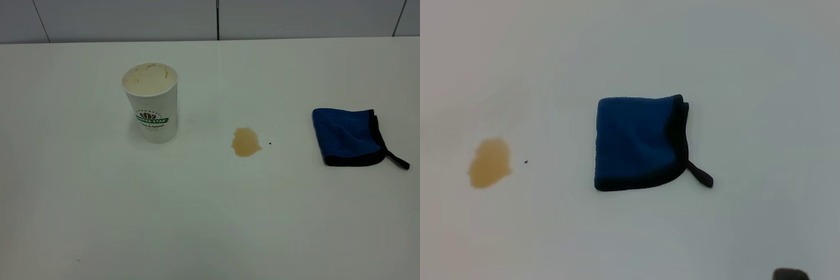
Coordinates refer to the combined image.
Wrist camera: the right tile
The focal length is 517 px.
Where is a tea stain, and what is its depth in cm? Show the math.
Pixel: (489, 163)
Edges: (470, 163), (509, 161)
Size in pixels = sqrt((509 - 470)^2 + (163 - 161)^2) = 39 px
Physical size ≈ 4.6 cm
Distance = focal length * physical size / size in pixels = 517 * 4.6 / 39 = 61.0 cm
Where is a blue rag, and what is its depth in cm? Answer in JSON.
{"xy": [637, 144], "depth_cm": 59.7}
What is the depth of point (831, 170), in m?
0.565
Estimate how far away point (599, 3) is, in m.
0.756
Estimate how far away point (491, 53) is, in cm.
71.3
